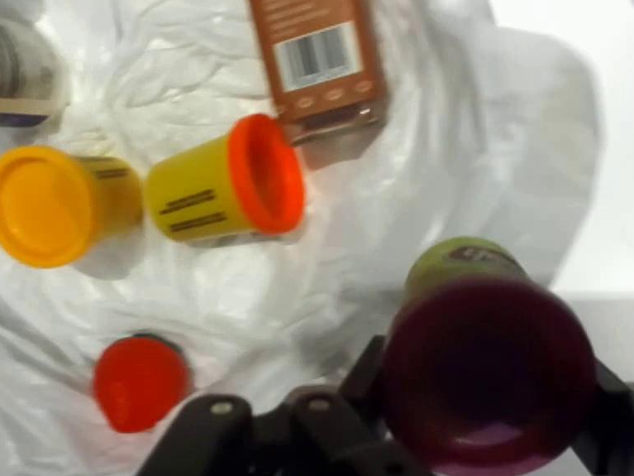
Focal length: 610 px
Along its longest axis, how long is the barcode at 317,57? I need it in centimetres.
It's 3.1 cm long.
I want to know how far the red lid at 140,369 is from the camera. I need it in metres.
It's about 0.289 m away.
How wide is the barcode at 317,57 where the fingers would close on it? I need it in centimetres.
1.7 cm wide.
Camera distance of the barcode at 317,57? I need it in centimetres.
Somewhere near 22.4 cm.
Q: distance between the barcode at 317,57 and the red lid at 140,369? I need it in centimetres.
Looks like 16.6 cm.
